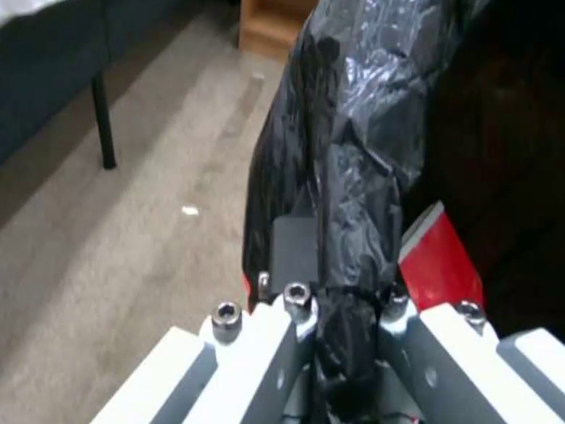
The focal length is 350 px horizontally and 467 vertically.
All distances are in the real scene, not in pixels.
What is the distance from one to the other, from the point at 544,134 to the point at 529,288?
0.288 feet

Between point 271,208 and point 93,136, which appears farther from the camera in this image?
point 93,136

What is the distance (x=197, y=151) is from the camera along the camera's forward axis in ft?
2.784

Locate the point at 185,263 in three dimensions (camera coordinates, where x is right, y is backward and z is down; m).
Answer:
(-0.177, -0.651, 0.071)

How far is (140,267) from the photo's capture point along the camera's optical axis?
2.052ft

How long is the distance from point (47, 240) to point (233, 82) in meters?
0.621

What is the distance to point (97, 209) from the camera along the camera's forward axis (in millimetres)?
684

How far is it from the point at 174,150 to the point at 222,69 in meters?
0.362

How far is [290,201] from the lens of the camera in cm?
13.7

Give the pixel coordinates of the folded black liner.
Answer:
(348, 138)

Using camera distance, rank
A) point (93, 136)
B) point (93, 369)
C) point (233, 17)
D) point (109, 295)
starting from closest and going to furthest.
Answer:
point (93, 369), point (109, 295), point (93, 136), point (233, 17)

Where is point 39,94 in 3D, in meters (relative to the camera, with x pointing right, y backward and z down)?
(-0.339, -0.493, -0.123)

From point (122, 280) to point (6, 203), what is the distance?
0.851 ft

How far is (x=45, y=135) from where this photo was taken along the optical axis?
779 millimetres

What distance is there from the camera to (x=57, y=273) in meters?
0.587

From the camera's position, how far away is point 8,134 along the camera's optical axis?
0.454 meters

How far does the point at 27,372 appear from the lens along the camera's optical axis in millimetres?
491

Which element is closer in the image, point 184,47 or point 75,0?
point 75,0
